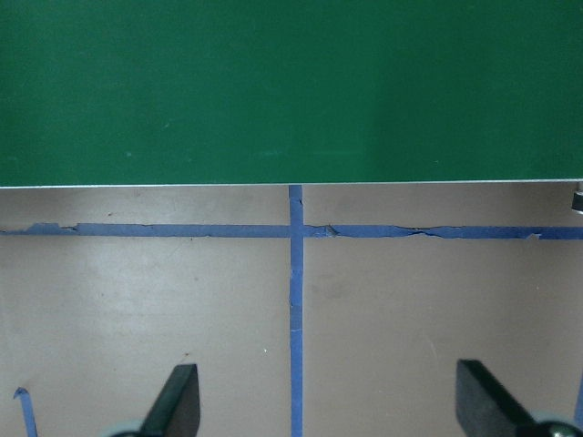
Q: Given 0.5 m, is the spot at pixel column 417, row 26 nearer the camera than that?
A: Yes.
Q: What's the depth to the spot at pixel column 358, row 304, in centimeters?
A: That's 34.0 cm.
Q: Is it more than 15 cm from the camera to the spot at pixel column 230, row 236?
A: Yes.
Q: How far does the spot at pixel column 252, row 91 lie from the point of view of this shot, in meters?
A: 0.236 m.
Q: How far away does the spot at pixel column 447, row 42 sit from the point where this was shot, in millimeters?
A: About 224 mm.
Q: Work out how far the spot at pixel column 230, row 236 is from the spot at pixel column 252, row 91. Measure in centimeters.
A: I'd say 13.1 cm.
